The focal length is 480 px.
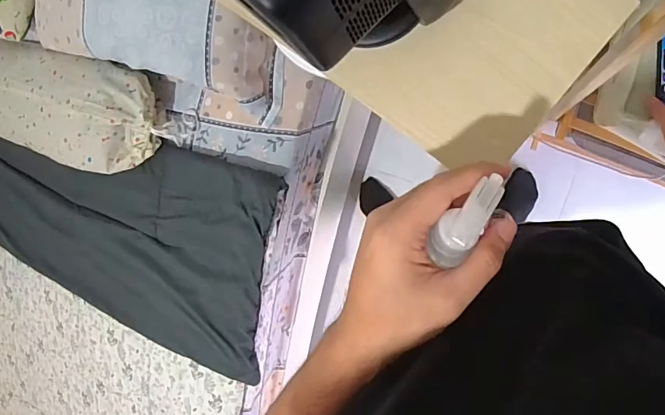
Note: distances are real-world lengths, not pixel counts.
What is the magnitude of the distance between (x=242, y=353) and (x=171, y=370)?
9.14 inches

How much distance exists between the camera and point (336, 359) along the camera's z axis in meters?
0.31

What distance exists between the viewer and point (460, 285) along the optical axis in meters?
0.28

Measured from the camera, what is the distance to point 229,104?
0.89 meters

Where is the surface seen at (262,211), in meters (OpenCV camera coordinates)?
(-0.130, 0.006, 0.879)

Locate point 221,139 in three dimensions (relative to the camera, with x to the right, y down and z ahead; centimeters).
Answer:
(-22.0, -13.3, 91.5)

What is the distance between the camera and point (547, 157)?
1.24 metres

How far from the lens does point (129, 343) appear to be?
1081 millimetres

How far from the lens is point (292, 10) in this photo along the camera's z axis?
21.8cm

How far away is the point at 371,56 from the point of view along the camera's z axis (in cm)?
35.5

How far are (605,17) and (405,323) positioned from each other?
26.4cm

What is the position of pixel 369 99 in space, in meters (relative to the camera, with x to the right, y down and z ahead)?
(0.026, -0.082, 0.359)

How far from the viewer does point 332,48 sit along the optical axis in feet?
0.86

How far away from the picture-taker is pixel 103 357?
1133mm
